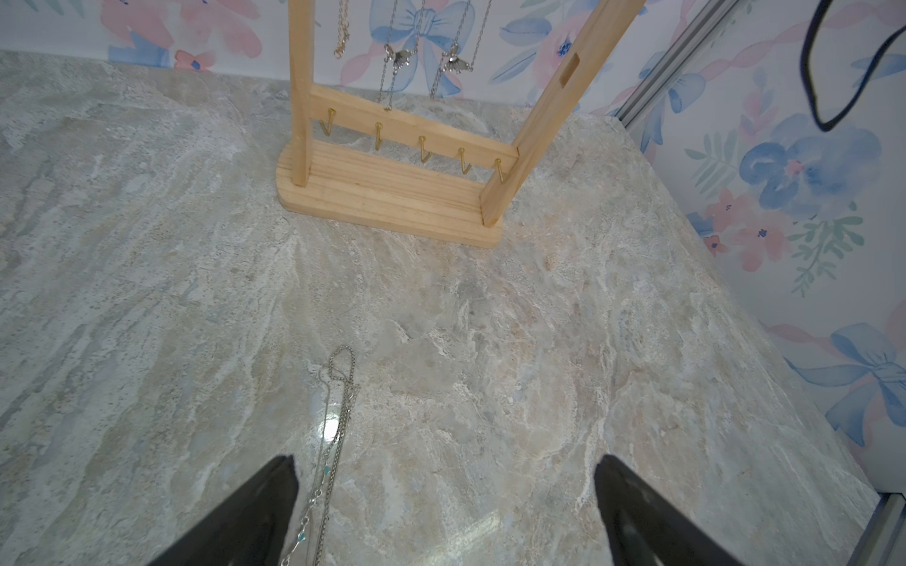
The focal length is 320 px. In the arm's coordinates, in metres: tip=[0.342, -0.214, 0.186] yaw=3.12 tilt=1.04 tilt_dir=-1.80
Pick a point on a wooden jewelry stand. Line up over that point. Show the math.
Wooden jewelry stand: pixel (341, 183)
Where the gripper would land: (368, 479)
Gap right in the picture ≈ -0.061 m
Gap up in the picture ≈ 0.253 m
Picture right, in the arm's axes = (cos(yaw), sin(yaw)) = (cos(3.12), sin(3.12)) = (-1.000, 0.022)
Picture up, in the arm's axes = (-sin(yaw), cos(yaw)) = (-0.022, -1.000)
Move = gap right × picture right + gap up × picture up = -0.061 × (-1.000, 0.022) + 0.253 × (-0.022, -1.000) = (0.055, -0.254) m
Target = tip + move = (0.342, -0.214) + (0.055, -0.254) = (0.397, -0.468) m
Length of the move = √(0.055² + (-0.254)²) = 0.260 m
Lined up already (within 0.02 m)? 0.260 ≥ 0.02, so no
